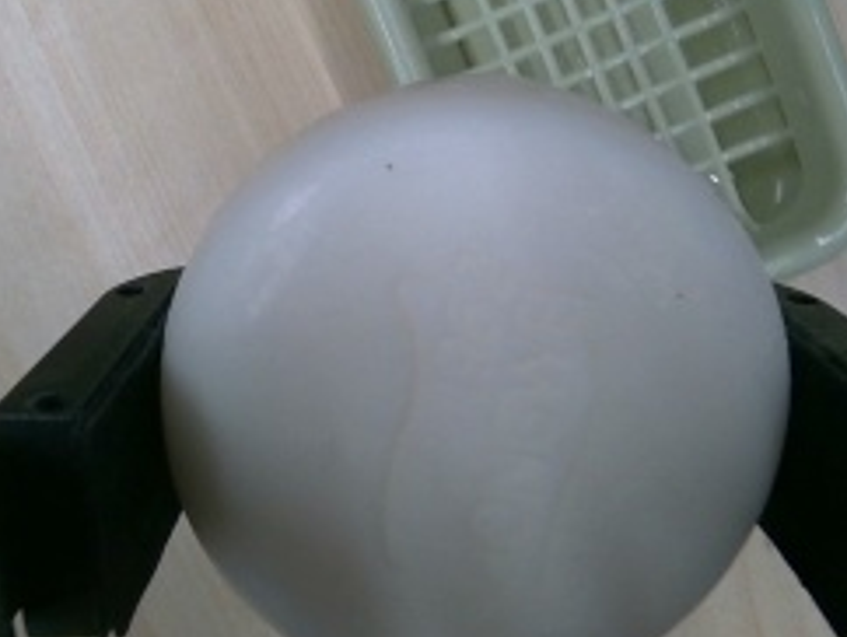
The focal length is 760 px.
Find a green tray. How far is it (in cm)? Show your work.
Location: (617, 5)
Edge pixels: (386, 59), (845, 59)
Size in the image = 845 - 386 = 459 px
Actual size: about 9.3 cm
Distance from the camera = focal length * actual size / size in the image = 760 * 9.3 / 459 = 15.4 cm
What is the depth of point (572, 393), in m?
0.067
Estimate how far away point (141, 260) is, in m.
0.192
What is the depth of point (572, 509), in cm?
6.8
